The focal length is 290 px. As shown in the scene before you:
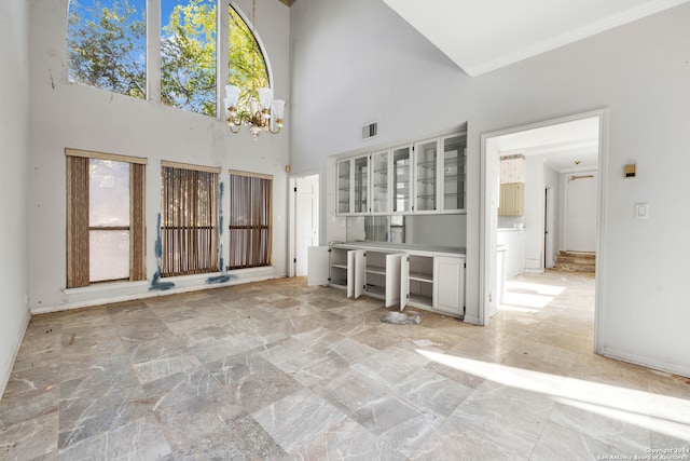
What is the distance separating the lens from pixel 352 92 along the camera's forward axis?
16.5ft

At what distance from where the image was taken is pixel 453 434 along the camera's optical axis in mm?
1684

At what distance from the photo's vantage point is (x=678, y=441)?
1650 millimetres

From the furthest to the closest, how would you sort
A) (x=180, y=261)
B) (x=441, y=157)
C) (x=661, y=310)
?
(x=180, y=261), (x=441, y=157), (x=661, y=310)

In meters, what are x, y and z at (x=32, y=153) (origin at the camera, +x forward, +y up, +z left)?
(3.79, 0.99, 4.03)

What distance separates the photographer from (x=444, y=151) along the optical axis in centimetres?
409

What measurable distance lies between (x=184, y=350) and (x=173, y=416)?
104 cm

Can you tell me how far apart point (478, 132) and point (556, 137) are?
98cm

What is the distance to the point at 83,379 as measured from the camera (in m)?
2.26

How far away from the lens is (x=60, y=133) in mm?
3980

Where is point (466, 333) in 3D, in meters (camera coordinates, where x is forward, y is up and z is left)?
(3.25, -1.14, -1.35)

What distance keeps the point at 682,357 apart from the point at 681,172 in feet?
4.88

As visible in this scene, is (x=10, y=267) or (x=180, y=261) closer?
(x=10, y=267)

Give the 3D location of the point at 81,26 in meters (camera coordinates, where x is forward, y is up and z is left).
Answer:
(4.24, 2.95, 3.81)

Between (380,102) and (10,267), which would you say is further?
(380,102)

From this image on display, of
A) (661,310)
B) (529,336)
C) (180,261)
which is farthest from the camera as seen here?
(180,261)

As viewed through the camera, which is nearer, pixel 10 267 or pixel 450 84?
pixel 10 267

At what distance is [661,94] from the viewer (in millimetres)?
2408

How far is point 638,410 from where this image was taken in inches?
75.2

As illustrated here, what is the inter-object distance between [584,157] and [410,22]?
6.64 m

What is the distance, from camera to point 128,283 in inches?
177

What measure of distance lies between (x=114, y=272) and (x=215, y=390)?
11.6ft

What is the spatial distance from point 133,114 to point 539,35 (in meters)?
5.40
